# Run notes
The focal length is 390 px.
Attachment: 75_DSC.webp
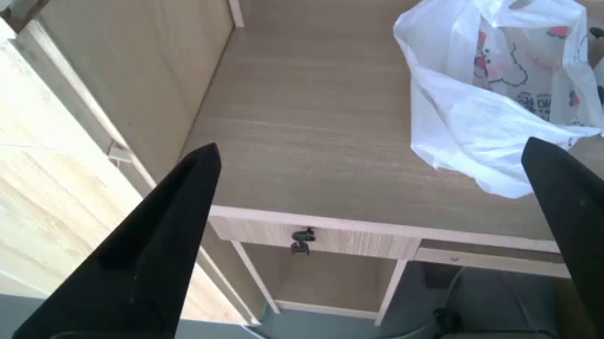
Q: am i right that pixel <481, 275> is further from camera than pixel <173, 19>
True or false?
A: true
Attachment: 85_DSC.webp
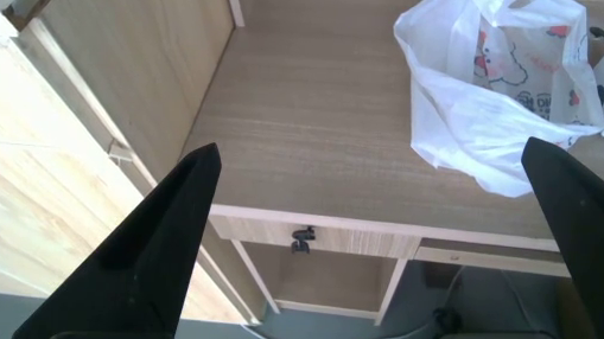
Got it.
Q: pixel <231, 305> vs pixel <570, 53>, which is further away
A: pixel <231, 305>
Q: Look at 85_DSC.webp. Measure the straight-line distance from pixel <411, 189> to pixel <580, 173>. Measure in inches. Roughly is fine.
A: about 14 inches
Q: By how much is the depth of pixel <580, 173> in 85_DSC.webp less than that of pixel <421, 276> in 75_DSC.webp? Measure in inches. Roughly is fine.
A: 38 inches
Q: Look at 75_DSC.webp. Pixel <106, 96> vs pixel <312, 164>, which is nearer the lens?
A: pixel <106, 96>
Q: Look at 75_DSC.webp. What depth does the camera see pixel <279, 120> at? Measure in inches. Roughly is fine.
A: about 21 inches
